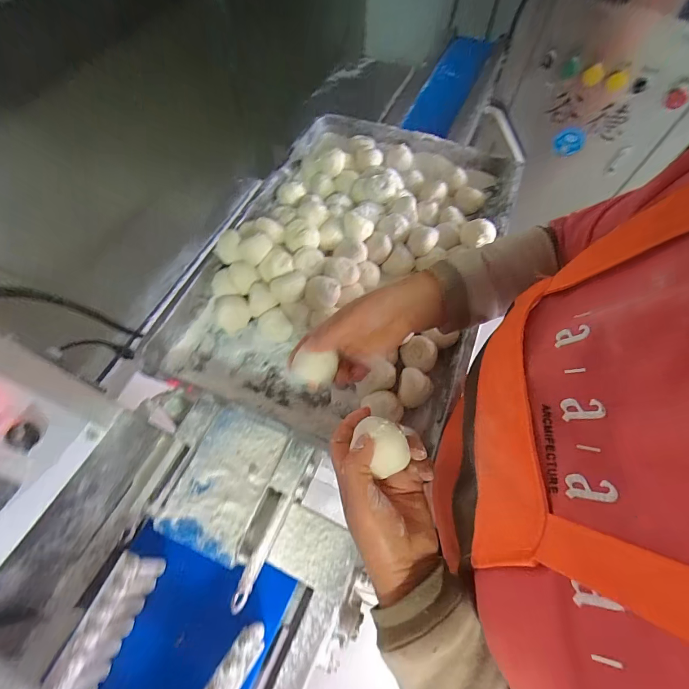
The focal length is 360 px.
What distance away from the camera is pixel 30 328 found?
47.2 cm

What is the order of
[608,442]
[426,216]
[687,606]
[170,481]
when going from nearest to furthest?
[687,606], [608,442], [170,481], [426,216]

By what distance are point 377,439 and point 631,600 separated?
0.526ft

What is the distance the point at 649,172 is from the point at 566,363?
3.890 ft

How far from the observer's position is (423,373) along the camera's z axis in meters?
0.463

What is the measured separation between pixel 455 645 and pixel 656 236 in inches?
10.78

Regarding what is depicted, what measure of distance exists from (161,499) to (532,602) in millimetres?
407

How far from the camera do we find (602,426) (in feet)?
0.667

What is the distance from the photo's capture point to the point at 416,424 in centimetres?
45.1

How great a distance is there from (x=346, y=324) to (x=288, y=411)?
0.553ft

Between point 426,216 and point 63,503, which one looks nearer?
point 63,503

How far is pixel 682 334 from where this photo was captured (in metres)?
0.180

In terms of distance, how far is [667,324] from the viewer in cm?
18.6

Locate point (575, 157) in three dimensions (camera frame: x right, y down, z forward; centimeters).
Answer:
(69.1, -55.9, 107.6)

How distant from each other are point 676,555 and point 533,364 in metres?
0.116

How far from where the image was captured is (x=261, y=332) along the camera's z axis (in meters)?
0.509

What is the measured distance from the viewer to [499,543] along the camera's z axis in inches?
8.02

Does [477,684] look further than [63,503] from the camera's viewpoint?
No

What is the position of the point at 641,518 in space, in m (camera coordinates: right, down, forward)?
(0.137, 0.081, 0.167)

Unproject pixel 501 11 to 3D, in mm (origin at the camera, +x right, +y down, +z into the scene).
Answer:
(597, -1262, 1366)

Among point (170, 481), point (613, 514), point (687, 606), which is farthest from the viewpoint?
point (170, 481)

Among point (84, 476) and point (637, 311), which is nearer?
point (637, 311)

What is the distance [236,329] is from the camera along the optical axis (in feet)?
1.715
